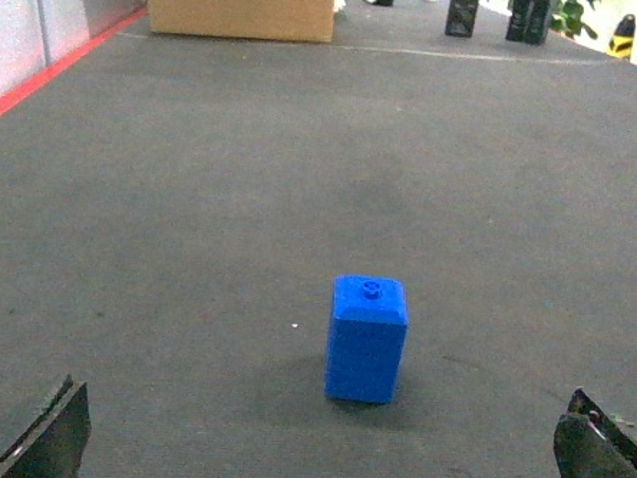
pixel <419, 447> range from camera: 0.351 m.
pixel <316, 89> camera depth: 1.055 m.
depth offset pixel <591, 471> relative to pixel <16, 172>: -0.564 m.
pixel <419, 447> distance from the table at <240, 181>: 0.410 m.
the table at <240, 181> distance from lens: 0.678 m.
